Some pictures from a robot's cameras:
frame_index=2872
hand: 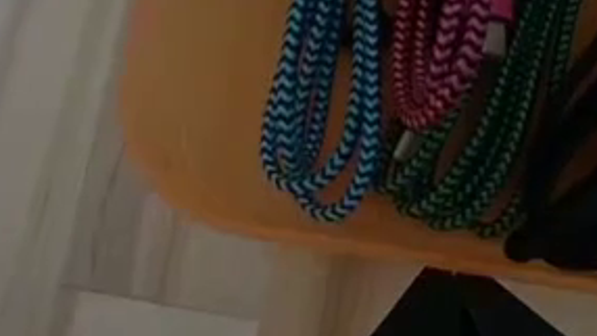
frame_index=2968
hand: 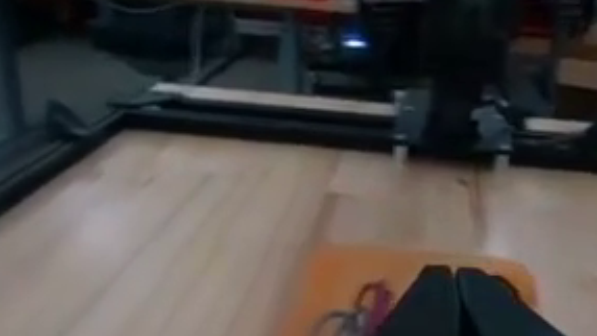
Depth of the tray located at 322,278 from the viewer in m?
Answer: 0.41
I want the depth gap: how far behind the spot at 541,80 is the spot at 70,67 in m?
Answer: 0.68
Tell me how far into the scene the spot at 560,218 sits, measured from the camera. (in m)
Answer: 0.60
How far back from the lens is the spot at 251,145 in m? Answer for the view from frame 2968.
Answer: 0.75
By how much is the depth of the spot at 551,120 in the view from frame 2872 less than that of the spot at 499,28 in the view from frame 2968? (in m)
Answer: 0.33
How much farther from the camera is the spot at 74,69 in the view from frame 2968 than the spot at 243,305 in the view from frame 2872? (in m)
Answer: 3.82
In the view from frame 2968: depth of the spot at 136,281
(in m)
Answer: 0.49
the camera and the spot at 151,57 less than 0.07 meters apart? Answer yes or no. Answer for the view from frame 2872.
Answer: No
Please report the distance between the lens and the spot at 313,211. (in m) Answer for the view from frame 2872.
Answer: 0.15
